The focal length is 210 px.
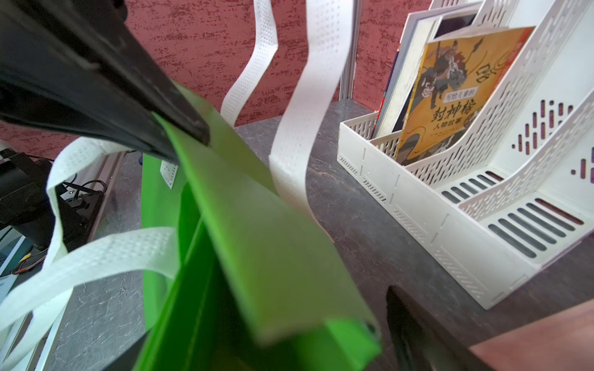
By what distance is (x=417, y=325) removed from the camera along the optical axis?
0.070m

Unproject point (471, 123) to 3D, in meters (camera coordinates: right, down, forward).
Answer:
(0.284, -0.087, 0.331)

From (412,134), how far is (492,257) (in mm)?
165

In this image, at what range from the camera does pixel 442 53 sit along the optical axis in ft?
0.785

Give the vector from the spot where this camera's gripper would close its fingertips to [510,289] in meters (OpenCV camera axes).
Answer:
(0.221, 0.054, 0.121)

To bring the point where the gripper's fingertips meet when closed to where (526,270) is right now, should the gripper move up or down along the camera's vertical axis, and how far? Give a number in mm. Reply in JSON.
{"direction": "down", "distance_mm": 28}

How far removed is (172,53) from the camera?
53.0 centimetres

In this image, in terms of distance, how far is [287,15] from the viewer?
0.582 m

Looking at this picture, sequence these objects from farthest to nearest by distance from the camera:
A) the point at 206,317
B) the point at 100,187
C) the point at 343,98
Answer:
1. the point at 343,98
2. the point at 100,187
3. the point at 206,317

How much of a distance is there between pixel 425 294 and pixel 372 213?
0.132m

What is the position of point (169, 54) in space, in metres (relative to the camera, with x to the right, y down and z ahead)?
(-0.315, -0.301, 0.529)

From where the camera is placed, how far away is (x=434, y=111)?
0.289 meters

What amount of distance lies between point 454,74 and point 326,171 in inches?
10.08

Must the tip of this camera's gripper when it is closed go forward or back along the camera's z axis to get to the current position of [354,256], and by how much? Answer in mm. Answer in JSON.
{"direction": "forward", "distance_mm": 213}

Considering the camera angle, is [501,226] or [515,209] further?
[515,209]

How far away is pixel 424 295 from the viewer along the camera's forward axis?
26.3cm

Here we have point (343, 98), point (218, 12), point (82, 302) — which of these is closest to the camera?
point (82, 302)

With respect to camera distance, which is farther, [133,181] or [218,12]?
[218,12]

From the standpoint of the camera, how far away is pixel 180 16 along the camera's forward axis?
0.499 meters

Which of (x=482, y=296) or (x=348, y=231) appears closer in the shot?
(x=482, y=296)

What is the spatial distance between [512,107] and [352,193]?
28.1 cm

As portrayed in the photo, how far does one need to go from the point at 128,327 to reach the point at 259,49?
333mm

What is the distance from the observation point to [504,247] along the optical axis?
8.23 inches

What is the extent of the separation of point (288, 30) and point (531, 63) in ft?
1.747

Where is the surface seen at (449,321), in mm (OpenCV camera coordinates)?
(181, 151, 240)

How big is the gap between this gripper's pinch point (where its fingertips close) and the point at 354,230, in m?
0.264

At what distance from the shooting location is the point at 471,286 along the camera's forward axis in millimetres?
254
